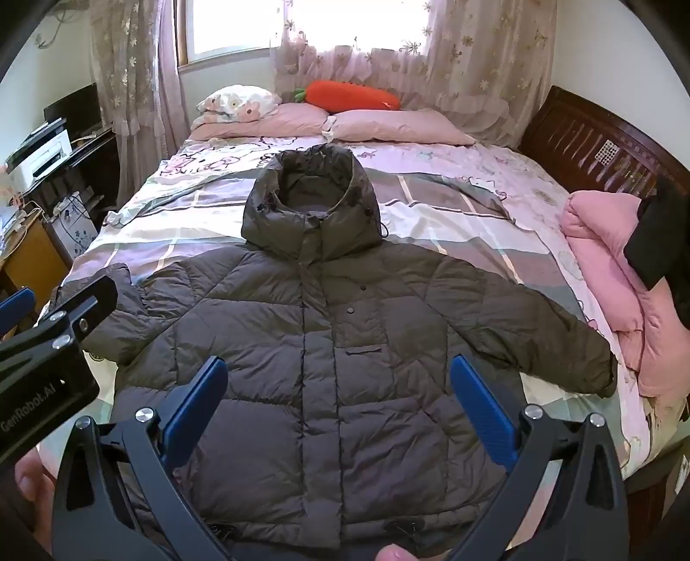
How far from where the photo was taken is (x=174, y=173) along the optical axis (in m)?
0.784

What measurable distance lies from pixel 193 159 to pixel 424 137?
984 mm

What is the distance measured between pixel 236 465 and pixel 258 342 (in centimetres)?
18.2

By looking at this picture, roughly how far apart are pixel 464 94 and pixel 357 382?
5.124ft

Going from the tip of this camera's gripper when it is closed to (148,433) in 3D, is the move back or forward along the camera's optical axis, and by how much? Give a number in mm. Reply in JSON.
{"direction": "back", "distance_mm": 75}

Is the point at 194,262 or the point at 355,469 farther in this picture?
the point at 194,262

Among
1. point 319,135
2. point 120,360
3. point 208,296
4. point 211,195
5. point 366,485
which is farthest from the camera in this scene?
point 319,135

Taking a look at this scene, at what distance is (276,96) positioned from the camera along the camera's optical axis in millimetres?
1053

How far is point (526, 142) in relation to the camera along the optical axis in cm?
120.2

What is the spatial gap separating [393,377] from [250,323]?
0.223 m

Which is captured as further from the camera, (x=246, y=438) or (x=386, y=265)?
(x=386, y=265)

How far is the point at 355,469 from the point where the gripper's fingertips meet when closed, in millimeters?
200

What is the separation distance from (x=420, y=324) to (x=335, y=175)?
1.303ft

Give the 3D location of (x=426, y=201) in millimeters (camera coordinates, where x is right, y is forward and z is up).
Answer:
(233, 677, 221)

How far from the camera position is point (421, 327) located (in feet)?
1.297

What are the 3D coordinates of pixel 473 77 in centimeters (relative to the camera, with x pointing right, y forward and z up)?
(73.5, 100.5, 114.0)

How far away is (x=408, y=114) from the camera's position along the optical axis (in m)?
1.076

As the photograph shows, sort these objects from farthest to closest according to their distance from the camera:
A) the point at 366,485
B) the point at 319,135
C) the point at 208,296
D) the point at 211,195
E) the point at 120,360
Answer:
1. the point at 319,135
2. the point at 211,195
3. the point at 208,296
4. the point at 120,360
5. the point at 366,485

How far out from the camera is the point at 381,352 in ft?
1.206

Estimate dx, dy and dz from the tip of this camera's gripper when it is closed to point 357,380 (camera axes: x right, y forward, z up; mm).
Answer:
(21, 205, -93)

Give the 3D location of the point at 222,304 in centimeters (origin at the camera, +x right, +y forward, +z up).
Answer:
(-19.0, 39.4, -3.5)

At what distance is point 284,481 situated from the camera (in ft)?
0.728

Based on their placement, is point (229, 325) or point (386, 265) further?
point (386, 265)

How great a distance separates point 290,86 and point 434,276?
1.303m

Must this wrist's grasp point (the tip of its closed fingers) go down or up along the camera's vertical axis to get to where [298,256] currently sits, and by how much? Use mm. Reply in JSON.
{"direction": "up", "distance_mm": 82}

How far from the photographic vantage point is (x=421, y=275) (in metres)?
0.464

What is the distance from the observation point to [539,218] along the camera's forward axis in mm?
689
